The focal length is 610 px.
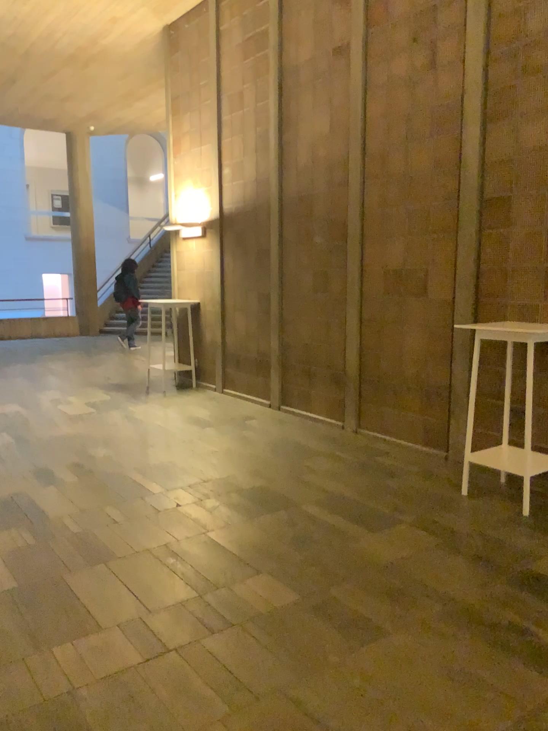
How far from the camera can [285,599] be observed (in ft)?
9.32

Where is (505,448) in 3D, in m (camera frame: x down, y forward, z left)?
(0.63, 4.18, -1.60)

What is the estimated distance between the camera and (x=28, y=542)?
11.3 feet

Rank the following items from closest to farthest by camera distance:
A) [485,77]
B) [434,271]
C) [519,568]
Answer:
[519,568]
[485,77]
[434,271]

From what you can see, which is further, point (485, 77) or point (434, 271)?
point (434, 271)

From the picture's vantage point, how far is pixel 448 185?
4.71 m

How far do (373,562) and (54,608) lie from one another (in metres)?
1.59

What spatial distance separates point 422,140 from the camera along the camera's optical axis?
4898 mm

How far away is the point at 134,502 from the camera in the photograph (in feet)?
13.2

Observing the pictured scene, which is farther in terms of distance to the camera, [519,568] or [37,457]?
[37,457]

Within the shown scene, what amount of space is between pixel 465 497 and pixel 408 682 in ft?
6.60

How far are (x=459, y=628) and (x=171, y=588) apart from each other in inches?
52.6

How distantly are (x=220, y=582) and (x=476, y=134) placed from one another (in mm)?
3598

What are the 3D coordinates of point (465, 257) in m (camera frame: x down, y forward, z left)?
(-0.77, 4.62, -1.47)

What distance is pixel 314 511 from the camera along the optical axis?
153 inches

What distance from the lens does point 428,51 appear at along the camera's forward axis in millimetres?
4777

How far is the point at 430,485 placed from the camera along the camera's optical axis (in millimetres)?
4344

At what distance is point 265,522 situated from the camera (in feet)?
12.2

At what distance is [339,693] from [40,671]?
44.9 inches

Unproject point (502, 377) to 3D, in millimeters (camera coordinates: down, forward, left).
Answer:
(140, 4348, -1649)

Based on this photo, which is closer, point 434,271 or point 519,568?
point 519,568

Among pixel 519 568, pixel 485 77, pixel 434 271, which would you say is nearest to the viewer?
pixel 519 568

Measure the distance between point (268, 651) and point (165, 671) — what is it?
1.36ft
